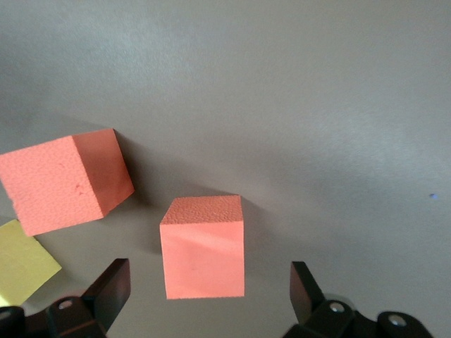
If a robot used the yellow block located at (21, 265)'s position as its estimate of where the orange block located at (202, 247) is, which way would that estimate be off in the image, right or left?
=> left
Looking from the camera, where would a wedge on the yellow block located at (21, 265) stop it from drifting sideways into the orange block located at (202, 247), left or right?
=> right
